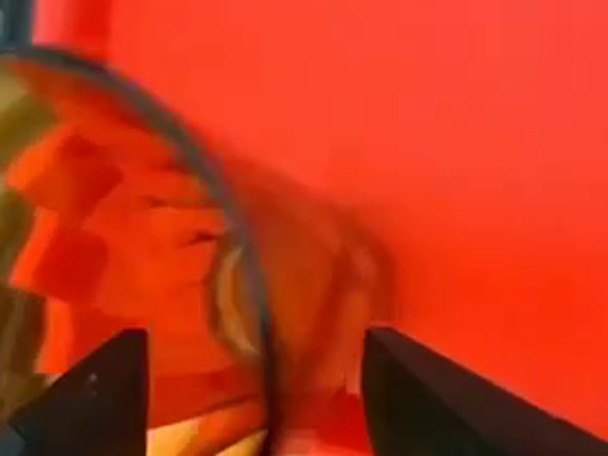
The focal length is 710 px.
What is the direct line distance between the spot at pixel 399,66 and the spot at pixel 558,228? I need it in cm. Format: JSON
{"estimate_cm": 7}
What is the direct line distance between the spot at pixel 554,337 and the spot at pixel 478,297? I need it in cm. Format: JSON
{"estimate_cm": 2}
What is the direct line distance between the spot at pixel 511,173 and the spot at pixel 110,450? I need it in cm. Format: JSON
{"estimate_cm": 17}
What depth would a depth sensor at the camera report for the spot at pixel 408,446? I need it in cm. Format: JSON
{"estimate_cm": 9}
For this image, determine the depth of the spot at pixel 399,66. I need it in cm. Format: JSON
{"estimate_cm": 23}
